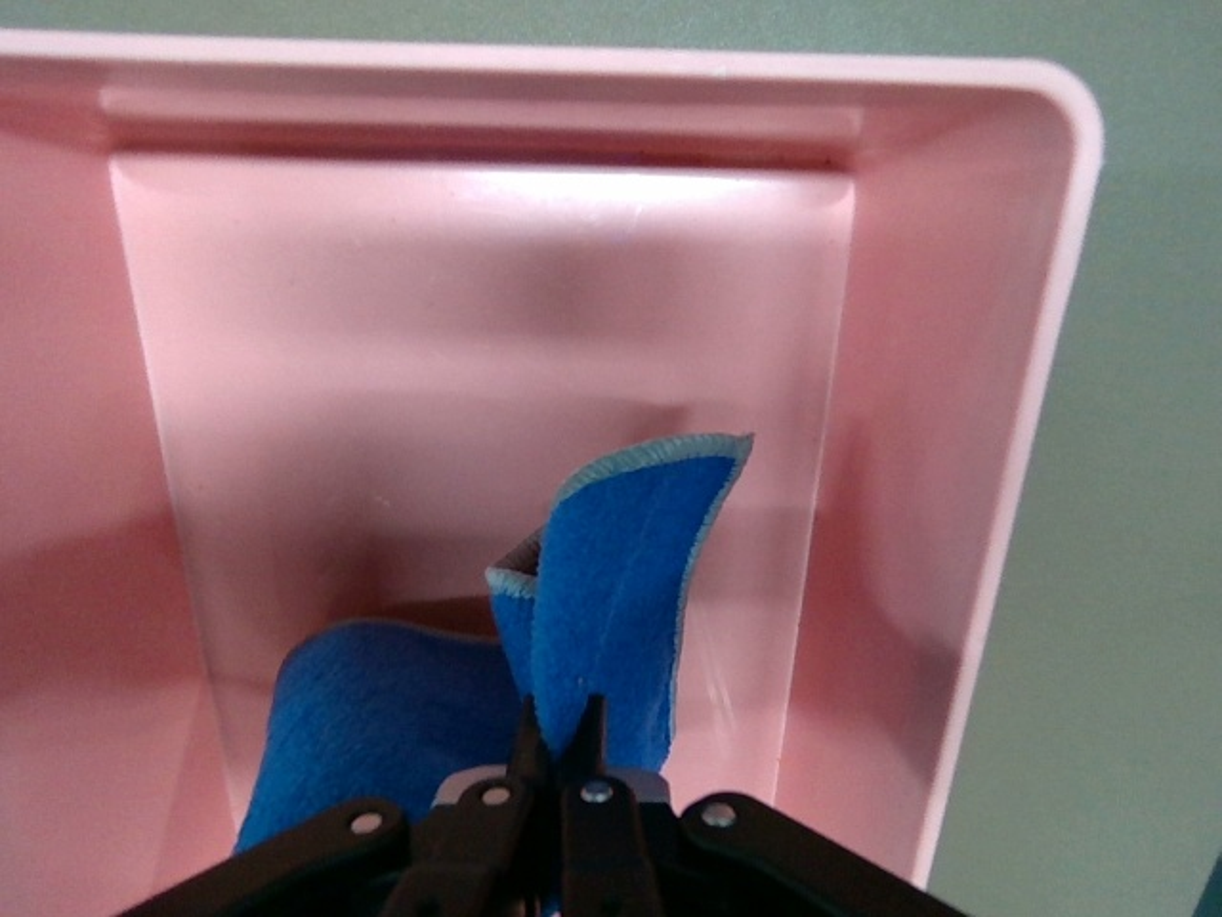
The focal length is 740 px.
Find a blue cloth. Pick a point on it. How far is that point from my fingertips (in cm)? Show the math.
Where the fingertips would meet: at (566, 730), depth ≈ 16.4 cm
Blue cloth: at (592, 593), depth ≈ 14.8 cm
Ahead = object depth - fingertip depth = 14.8 - 16.4 = -1.6 cm
Right of the fingertips ≈ 0.6 cm
Down from the fingertips ≈ -3.3 cm
Straight-line distance = sqrt(ahead^2 + right^2 + down^2) = sqrt((-1.6)^2 + 0.6^2 + (-3.3)^2) = 3.7 cm
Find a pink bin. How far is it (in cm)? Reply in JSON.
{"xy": [337, 295], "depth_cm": 22.8}
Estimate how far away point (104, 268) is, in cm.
21.7
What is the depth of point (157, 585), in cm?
25.0
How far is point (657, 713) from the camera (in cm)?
16.4
